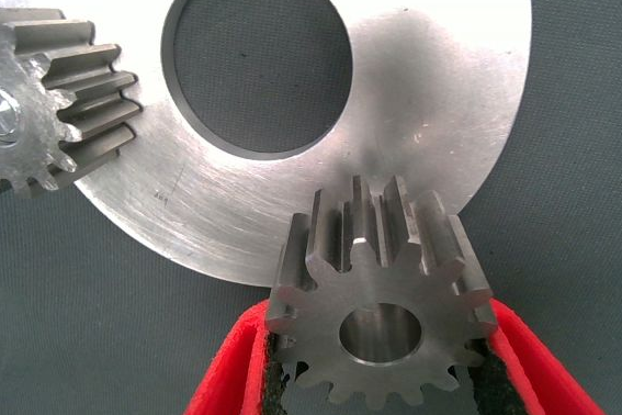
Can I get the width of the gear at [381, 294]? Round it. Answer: ~4 cm
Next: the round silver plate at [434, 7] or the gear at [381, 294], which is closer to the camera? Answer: the gear
